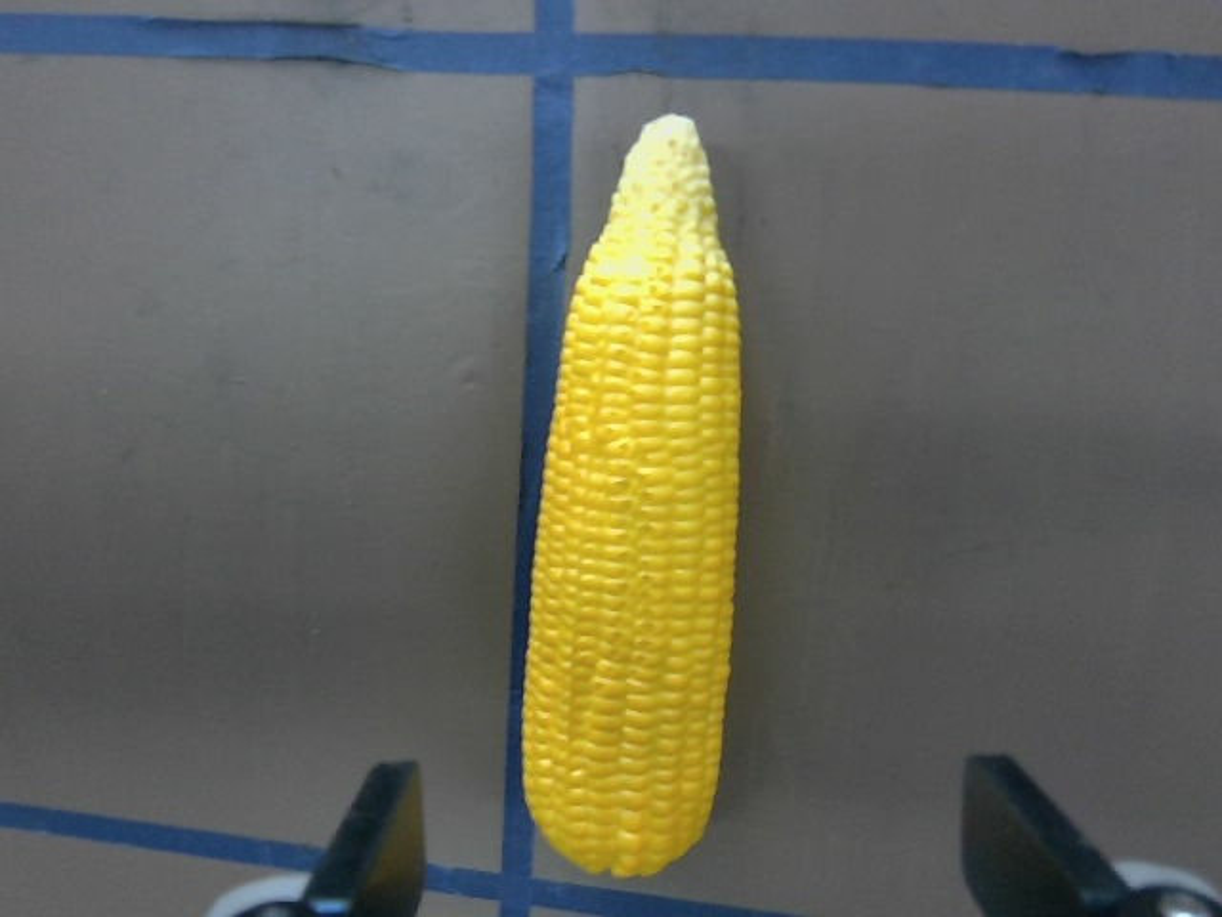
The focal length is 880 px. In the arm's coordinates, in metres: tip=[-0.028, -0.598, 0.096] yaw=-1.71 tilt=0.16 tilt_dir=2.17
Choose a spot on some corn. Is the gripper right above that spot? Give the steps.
Corn: pixel (638, 514)
Spot straight below the gripper: (693, 666)
Offset right in the picture ≈ -0.012 m
Offset up in the picture ≈ 0.037 m
Picture right, in the arm's axes = (cos(yaw), sin(yaw)) = (cos(-1.71), sin(-1.71)) = (-0.139, -0.990)
Picture up, in the arm's axes = (-sin(yaw), cos(yaw)) = (0.990, -0.139)
Move = offset right * picture right + offset up * picture up = -0.012 * (-0.139, -0.990) + 0.037 * (0.990, -0.139) = (0.038, 0.007) m
New position = tip + move = (-0.028, -0.598) + (0.038, 0.007) = (0.010, -0.591) m
Length of the move = sqrt(0.038^2 + 0.007^2) = 0.039 m
Lined up (within 0.02 m)? 0.039 >= 0.02, so no
